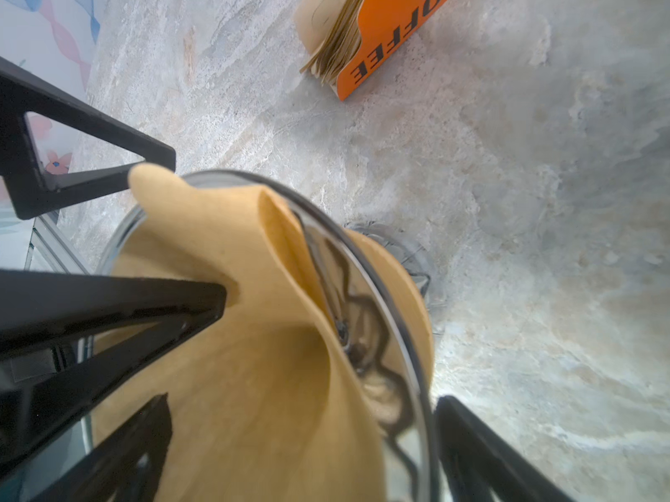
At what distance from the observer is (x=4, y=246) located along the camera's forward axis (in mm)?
426

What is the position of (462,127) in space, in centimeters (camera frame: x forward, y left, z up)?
(20.2, -8.5, 7.9)

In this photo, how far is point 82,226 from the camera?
0.386 metres

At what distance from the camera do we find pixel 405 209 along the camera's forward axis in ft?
0.711

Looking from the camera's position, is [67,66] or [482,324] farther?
[67,66]

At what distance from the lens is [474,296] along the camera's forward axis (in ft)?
0.661

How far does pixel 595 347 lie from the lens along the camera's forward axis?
18.0cm

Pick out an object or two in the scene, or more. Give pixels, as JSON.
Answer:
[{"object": "coffee filter", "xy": [254, 382]}]

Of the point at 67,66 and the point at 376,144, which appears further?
the point at 67,66

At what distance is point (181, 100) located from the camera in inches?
11.90

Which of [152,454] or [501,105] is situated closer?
[152,454]

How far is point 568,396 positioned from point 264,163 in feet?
0.893

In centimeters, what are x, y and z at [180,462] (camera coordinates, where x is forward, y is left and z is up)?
(9.8, 5.7, -7.3)

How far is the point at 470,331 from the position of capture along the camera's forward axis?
203 millimetres

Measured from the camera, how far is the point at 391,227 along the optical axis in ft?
0.722

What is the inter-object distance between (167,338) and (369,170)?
0.600 ft

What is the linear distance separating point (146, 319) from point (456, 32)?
244mm

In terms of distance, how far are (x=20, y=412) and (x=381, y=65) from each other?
0.262m
